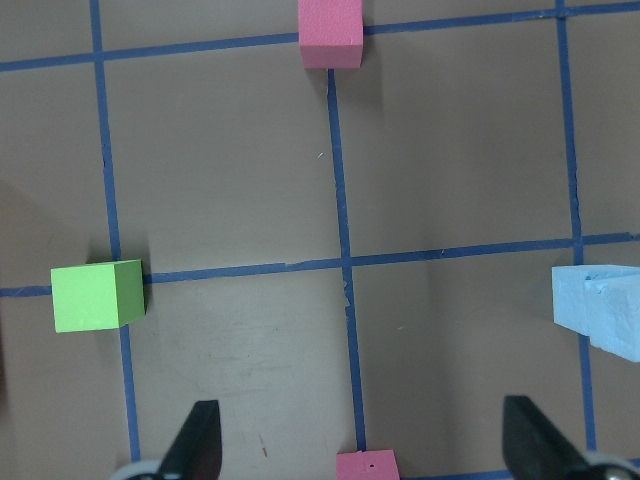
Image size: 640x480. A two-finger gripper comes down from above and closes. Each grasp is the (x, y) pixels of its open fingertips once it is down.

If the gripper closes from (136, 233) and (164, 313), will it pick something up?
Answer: No

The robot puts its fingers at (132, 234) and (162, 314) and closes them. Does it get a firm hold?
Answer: No

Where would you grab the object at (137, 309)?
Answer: [[100, 249], [104, 337]]

